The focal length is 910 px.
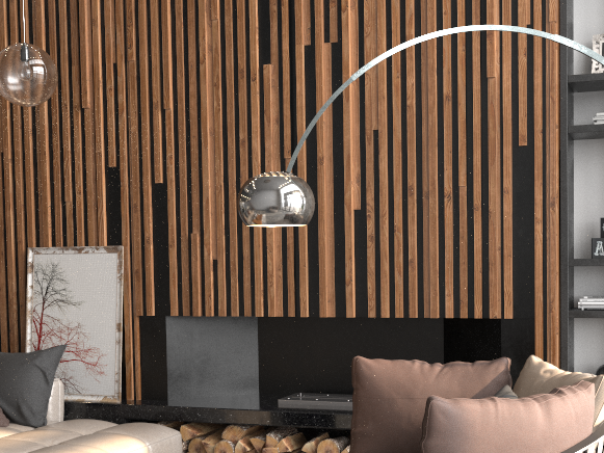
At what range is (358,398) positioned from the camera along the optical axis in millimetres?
4186

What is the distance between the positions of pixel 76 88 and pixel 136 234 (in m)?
1.03

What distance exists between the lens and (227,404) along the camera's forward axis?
5604 mm

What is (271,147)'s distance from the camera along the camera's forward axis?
18.2 feet

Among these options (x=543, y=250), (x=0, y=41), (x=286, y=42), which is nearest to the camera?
(x=543, y=250)

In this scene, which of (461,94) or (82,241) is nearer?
(461,94)

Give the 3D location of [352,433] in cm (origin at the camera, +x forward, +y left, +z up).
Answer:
(417, -24, -97)

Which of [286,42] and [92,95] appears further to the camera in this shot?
[92,95]

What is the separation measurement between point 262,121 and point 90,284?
1554 mm

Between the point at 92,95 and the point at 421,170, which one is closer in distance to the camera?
the point at 421,170

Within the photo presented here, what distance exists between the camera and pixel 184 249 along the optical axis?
577cm

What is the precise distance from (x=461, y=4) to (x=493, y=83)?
1.58 feet

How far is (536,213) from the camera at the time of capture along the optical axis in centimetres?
494

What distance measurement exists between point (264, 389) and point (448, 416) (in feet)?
10.6

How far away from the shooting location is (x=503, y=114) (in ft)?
16.5

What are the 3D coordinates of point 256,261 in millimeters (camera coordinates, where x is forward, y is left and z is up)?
(5567, 275, -215)

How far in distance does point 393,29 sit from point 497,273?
1.51 meters

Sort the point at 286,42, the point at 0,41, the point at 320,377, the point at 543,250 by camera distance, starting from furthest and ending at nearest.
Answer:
the point at 0,41 → the point at 320,377 → the point at 286,42 → the point at 543,250

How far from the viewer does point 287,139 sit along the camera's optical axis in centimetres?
551

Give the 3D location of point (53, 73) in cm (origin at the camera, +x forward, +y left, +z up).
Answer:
(365, 95, 58)

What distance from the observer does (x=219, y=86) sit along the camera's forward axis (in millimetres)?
5702

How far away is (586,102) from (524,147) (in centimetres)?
64

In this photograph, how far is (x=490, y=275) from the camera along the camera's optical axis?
502 centimetres
